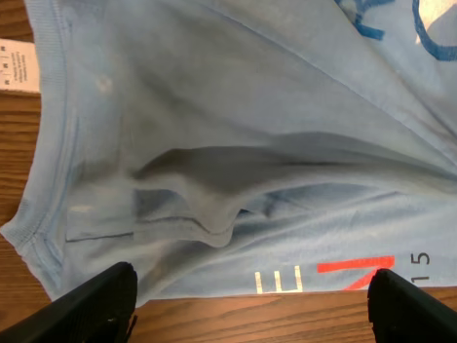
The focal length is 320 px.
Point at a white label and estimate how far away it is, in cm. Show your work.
Position in the image: (17, 68)
Opposite edges: (16, 41), (16, 90)
Size in the image = 90 - 41 = 49 px
Actual size: about 2.6 cm
Distance from the camera = focal length * actual size / size in the image = 320 * 2.6 / 49 = 17.0 cm
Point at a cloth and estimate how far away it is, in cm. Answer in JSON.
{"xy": [300, 139], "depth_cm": 18.0}
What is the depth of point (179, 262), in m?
0.22
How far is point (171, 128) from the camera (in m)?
0.18
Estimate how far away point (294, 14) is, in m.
0.16
